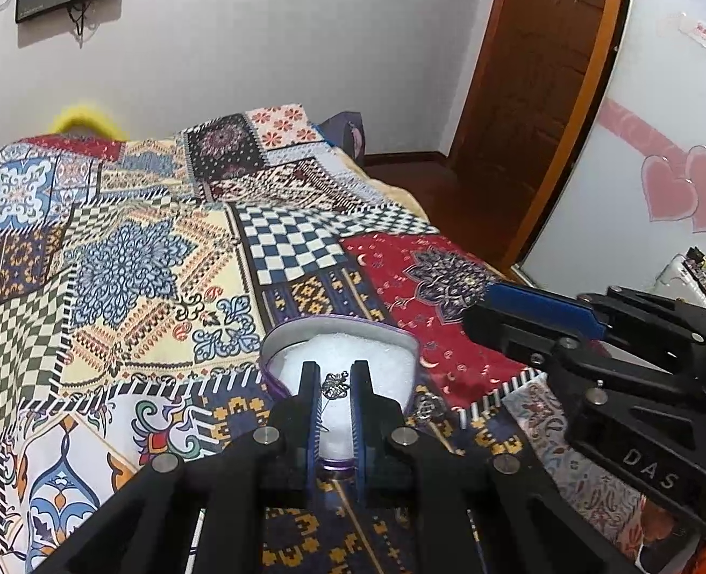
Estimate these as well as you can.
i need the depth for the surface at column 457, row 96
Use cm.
178.0cm.

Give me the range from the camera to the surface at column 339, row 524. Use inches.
5.9in.

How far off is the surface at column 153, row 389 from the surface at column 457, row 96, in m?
2.201m.

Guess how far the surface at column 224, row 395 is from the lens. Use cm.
19.9cm.

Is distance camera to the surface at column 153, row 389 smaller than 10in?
Yep.

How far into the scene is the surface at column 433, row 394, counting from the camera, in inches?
8.5in.

